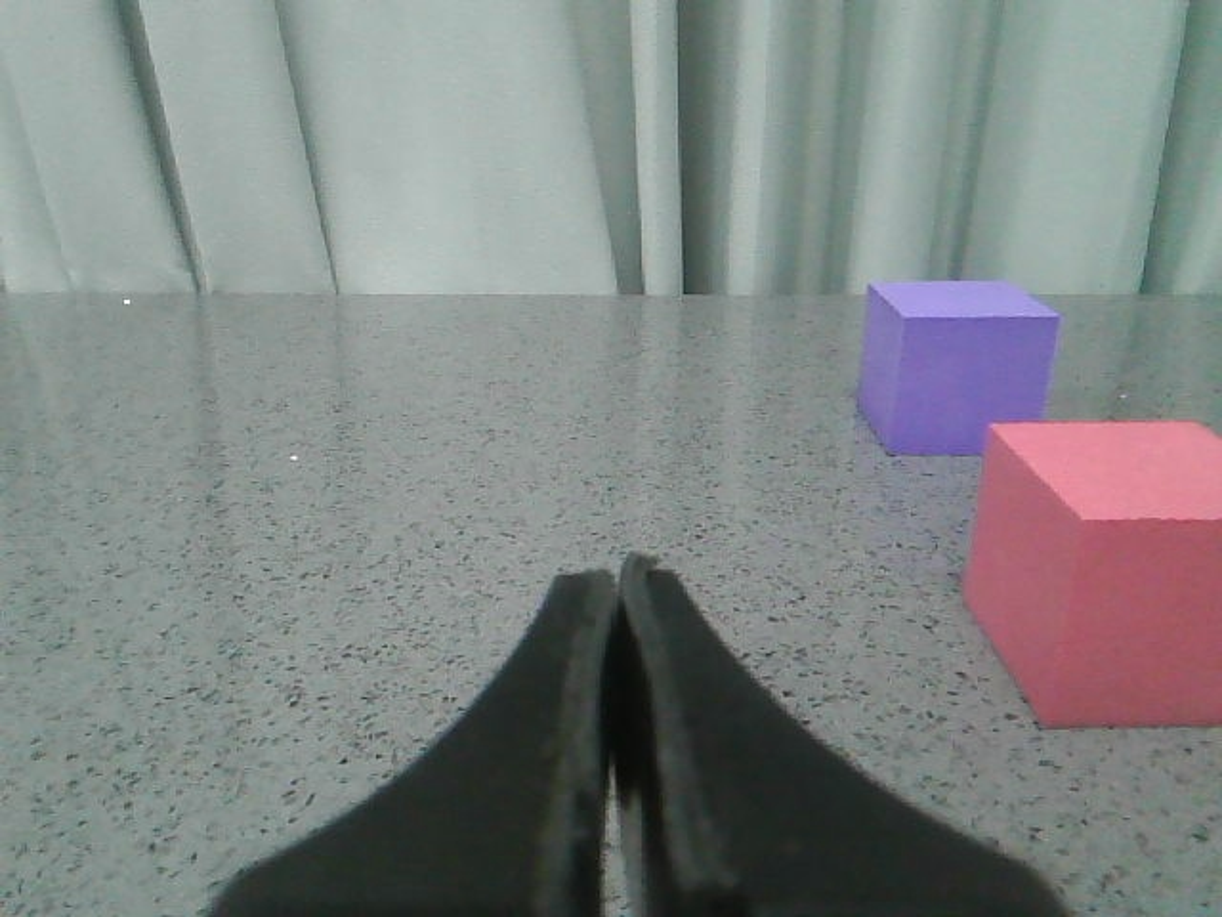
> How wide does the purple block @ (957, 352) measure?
8.0 centimetres.
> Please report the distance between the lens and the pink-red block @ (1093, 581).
22.4 centimetres.
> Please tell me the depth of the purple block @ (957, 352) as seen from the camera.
37.5 centimetres.
